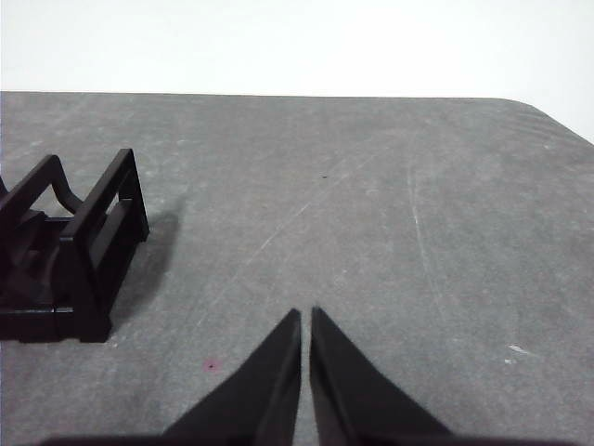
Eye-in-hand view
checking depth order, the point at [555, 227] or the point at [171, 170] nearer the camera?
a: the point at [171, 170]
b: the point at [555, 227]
b

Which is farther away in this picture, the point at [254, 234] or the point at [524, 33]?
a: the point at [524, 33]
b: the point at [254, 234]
a

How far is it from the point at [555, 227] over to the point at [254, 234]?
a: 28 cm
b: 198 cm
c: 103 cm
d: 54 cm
a

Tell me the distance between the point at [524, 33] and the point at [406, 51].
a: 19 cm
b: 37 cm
a

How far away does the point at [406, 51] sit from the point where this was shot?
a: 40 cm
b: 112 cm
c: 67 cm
c

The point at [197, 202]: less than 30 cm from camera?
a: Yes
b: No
b

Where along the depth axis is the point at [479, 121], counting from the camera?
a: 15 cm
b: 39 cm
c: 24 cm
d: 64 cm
d

